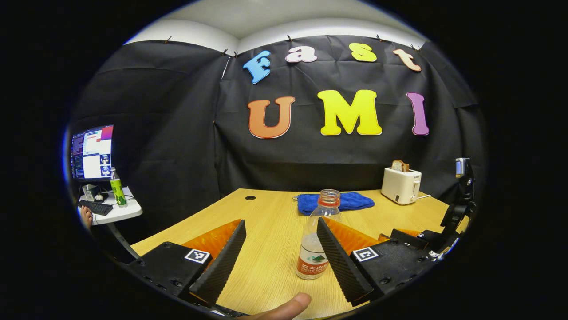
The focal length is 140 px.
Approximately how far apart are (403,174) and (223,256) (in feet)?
2.10

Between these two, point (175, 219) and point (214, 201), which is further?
point (214, 201)

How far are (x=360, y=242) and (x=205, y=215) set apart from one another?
51.5cm

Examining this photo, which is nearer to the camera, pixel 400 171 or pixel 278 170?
pixel 400 171

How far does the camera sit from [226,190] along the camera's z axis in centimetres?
84.0

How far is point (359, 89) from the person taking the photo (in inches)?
23.43

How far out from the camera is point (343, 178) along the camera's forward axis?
0.67 metres

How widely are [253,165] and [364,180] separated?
0.61 m

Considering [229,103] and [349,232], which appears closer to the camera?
[349,232]

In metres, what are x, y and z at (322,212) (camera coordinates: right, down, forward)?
(0.051, 0.070, 0.165)

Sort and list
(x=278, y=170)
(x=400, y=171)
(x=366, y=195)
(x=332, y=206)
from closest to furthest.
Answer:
1. (x=332, y=206)
2. (x=400, y=171)
3. (x=366, y=195)
4. (x=278, y=170)

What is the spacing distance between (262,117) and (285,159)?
30.6 cm

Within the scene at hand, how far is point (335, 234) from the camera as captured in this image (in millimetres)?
104

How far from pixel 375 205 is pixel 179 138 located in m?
1.02

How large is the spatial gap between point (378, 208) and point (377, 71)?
2.871 ft

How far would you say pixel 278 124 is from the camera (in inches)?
29.18

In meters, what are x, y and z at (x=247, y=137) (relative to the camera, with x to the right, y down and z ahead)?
(-0.202, -0.171, 0.789)

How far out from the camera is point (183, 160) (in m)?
0.64

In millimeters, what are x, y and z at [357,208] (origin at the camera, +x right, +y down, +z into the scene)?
(287, 195, 464)

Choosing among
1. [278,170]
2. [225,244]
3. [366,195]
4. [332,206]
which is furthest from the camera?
[278,170]

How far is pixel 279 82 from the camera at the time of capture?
0.74 meters

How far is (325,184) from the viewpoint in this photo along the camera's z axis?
27.53 inches

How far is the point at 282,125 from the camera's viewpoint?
0.74m
